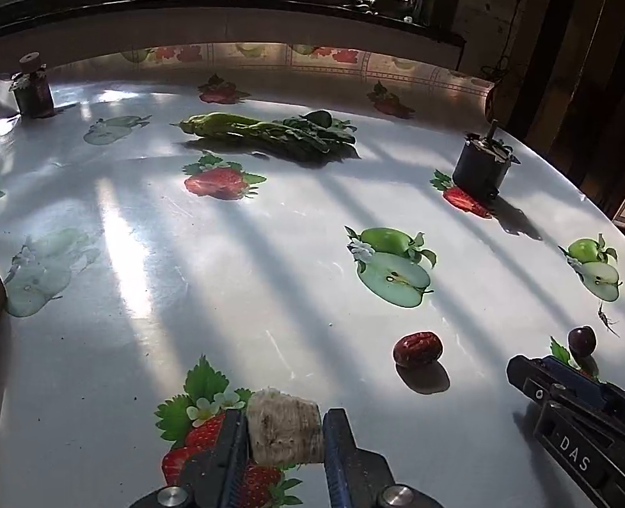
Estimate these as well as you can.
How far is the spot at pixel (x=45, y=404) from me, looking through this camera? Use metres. 0.169 m
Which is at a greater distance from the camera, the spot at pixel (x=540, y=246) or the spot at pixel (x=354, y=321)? the spot at pixel (x=540, y=246)
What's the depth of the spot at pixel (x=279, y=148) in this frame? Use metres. 0.423 m
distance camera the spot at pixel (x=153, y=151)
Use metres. 0.391 m
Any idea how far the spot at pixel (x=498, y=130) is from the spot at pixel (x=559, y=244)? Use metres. 0.299 m
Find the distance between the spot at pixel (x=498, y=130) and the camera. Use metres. 0.617 m
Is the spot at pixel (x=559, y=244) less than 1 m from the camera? yes
